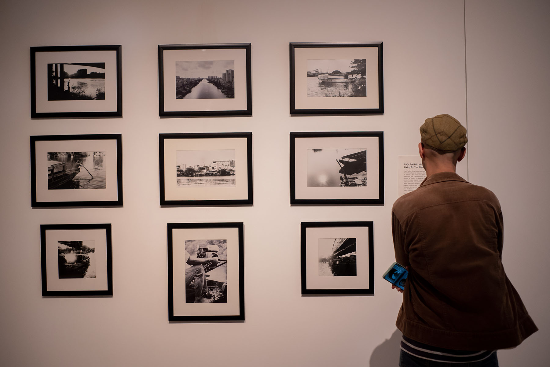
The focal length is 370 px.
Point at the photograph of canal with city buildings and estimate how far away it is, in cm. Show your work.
Position in the image: (206, 168)
Endpoints: (176, 168), (235, 168)
Apparent span = 235 - 176 = 59 px
True span ≈ 30.9 cm
Depth = focal length × true span / apparent span = 370 × 30.9 / 59 = 193.8 cm
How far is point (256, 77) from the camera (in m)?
1.938
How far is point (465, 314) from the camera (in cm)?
134.6
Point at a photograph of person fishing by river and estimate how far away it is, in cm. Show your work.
Position in the image: (210, 271)
Endpoints: (207, 239), (207, 302)
Apparent span = 302 - 239 = 63 px
True span ≈ 33.3 cm
Depth = focal length × true span / apparent span = 370 × 33.3 / 63 = 195.6 cm
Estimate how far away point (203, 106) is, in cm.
193.0
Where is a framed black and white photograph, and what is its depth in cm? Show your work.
Position in the image: (206, 271)
Endpoints: (204, 223), (207, 320)
Apparent span = √((207 - 204)² + (320 - 223)²) = 97 px
True span ≈ 50.9 cm
Depth = focal length × true span / apparent span = 370 × 50.9 / 97 = 194.2 cm
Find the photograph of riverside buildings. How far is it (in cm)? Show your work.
Position in the image: (205, 79)
Endpoints: (175, 81), (234, 78)
Apparent span = √((234 - 175)² + (81 - 78)²) = 59 px
True span ≈ 31.0 cm
Depth = focal length × true span / apparent span = 370 × 31.0 / 59 = 194.4 cm
